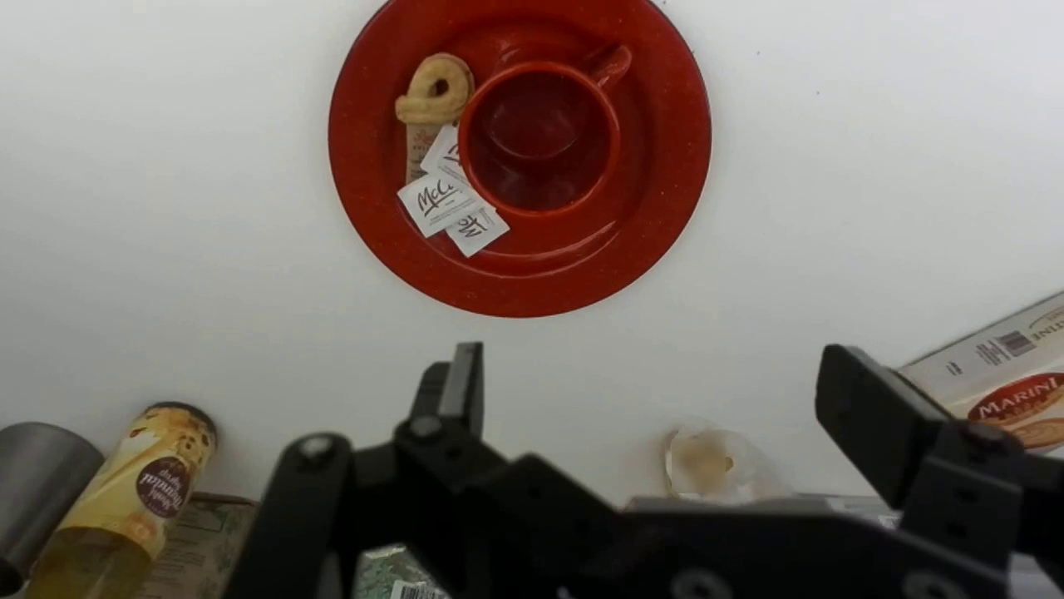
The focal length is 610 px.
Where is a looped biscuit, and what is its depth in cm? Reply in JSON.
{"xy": [428, 108], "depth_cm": 40.1}
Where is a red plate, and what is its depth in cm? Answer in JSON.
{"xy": [674, 166], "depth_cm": 42.3}
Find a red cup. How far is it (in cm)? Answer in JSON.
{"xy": [541, 137], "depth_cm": 42.2}
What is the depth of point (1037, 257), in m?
0.48
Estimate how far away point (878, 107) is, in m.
0.42
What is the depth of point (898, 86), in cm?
40.8
